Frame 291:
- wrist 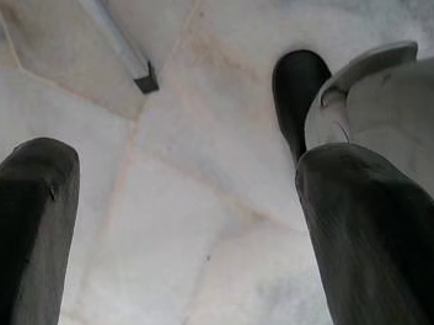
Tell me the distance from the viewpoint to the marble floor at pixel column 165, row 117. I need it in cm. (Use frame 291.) 60.9 centimeters
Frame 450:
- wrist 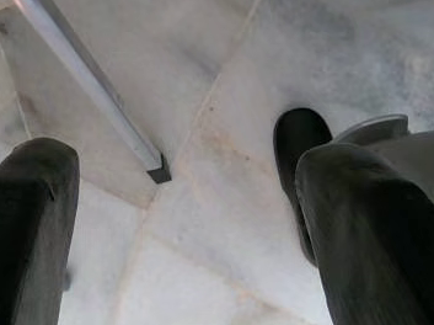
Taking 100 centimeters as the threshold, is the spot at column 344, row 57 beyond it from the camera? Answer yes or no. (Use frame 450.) no
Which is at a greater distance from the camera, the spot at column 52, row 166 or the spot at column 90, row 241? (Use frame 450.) the spot at column 90, row 241
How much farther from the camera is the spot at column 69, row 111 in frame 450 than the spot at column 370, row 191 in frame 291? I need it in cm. 54.8 centimeters
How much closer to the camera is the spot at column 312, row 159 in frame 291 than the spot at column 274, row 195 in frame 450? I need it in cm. 52.2 centimeters
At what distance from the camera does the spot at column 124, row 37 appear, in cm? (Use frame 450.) 61.1 centimeters
